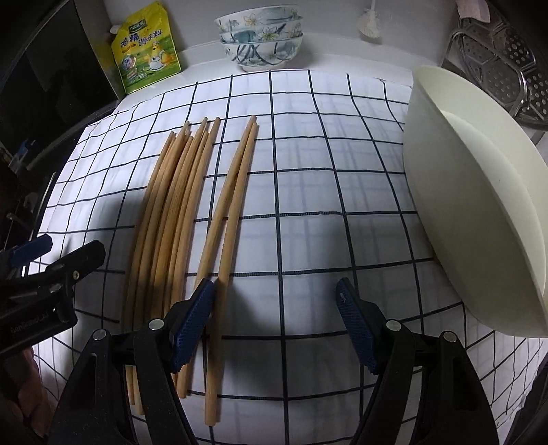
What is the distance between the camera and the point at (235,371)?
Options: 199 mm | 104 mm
104 mm
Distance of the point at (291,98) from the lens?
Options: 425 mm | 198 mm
198 mm
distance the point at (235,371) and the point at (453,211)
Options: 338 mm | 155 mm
155 mm
